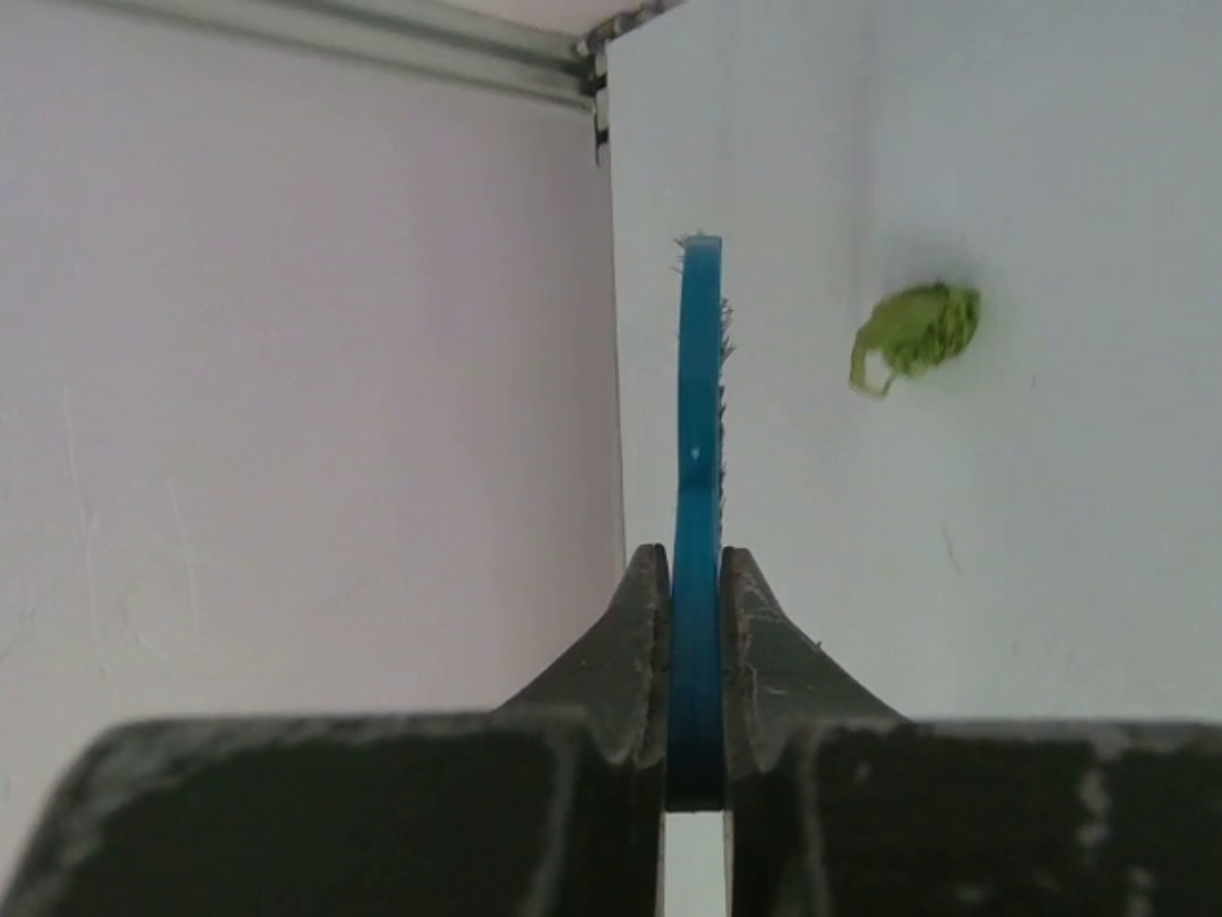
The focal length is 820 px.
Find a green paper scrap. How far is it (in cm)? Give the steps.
Position in the image: (919, 325)
Edge pixels: (850, 365), (980, 295)
Size in the image = sqrt((980 - 850)**2 + (365 - 295)**2) = 148 px
True size ~ 5.3 cm
Depth = focal length * true size / size in the image = 820 * 5.3 / 148 = 29.4 cm
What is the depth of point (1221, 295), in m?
0.222
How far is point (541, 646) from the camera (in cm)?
51.9
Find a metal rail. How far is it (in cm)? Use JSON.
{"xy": [380, 39], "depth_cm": 40.4}
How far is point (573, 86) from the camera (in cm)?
47.5
